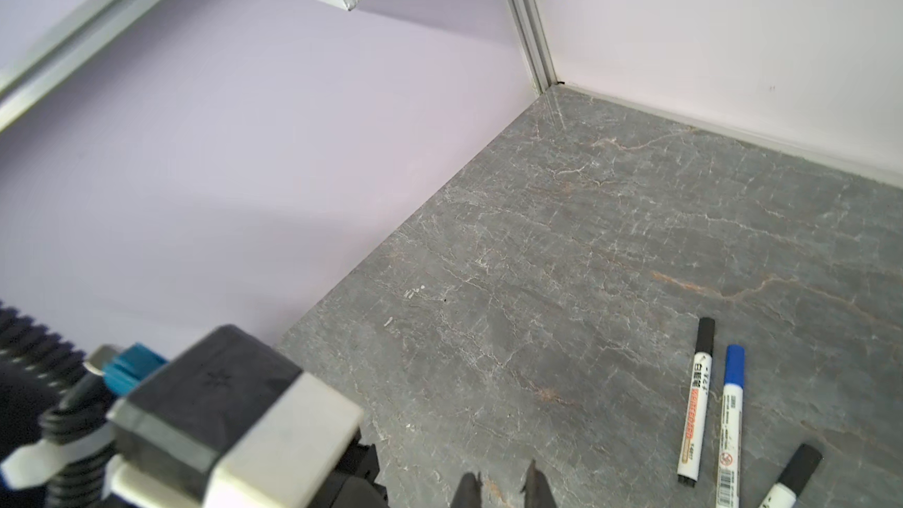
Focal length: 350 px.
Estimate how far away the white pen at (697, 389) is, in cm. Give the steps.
Physical size ≈ 13.7 cm
Endpoints: (686, 484), (706, 317)
Apparent size = √((706 − 686)² + (484 − 317)²) = 168 px
Distance = focal length × physical size / apparent size = 350 × 13.7 / 168 = 28.5 cm
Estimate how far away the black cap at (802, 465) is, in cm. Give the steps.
Physical size ≈ 3.4 cm
Endpoints: (788, 488), (814, 447)
Apparent size = √((814 − 788)² + (488 − 447)²) = 49 px
Distance = focal length × physical size / apparent size = 350 × 3.4 / 49 = 24.3 cm
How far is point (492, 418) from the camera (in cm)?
37.6
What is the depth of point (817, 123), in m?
0.371
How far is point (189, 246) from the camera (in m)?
0.516
